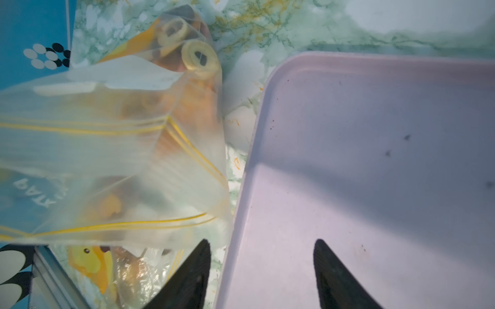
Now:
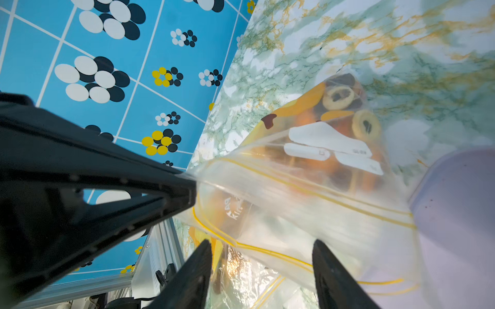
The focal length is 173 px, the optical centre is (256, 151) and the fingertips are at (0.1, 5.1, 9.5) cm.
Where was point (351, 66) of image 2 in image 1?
[195, 6]
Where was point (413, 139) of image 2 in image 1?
[254, 69]
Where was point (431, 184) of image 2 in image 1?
[270, 106]
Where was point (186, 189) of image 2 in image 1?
out of view
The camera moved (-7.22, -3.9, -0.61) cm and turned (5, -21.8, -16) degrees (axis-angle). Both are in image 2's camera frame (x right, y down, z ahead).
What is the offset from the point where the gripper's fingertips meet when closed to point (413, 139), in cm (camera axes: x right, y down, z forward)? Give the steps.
Match in image 1: (254, 69)
Lens distortion: small
With the camera's turn undone = (254, 69) rotated by (-5, 21.8, 16) degrees = (344, 92)
Shift in x = 344 - 413 = -69 px
Pixels from centre = 344 - 256 = 88 px
Depth = (focal length · move right - pixels from centre · move ahead) / shift = (173 · (-7.22) - 88 · (-0.61)) / (-69) = (-1249.06 - (-53.68)) / (-69) = -1195.38 / (-69) = 17.3 cm
Right of the camera = (x - centre x) · depth / focal length = (413 - 256) · 17.3 / 173 = 15.7 cm
Down from the camera = (y - centre y) · depth / focal length = (139 - 151) · 17.3 / 173 = -1.2 cm
From the fingertips = (right, down, depth) - fingertips = (15.7, -1.2, 17.3) - (0.1, 5.1, 9.5) = (15.6, -6.3, 7.8) cm
Between the fingers? no
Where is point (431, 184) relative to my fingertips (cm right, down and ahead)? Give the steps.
Match in image 1: (270, 106)
Lens distortion: small
With the camera's turn undone = (270, 106) rotated by (-5, 21.8, 16) degrees = (352, 133)
Shift in x = 352 - 431 = -79 px
Pixels from centre = 352 - 256 = 96 px
Depth = (focal length · move right - pixels from centre · move ahead) / shift = (173 · (-7.22) - 96 · (-0.61)) / (-79) = (-1249.06 - (-58.56)) / (-79) = -1190.5 / (-79) = 15.1 cm
Right of the camera ≈ 15.3 cm
Down from the camera ≈ 2.7 cm
From the fingertips = (right, down, depth) - fingertips = (15.3, 2.7, 15.1) - (0.1, 5.1, 9.5) = (15.2, -2.4, 5.6) cm
Between the fingers? no
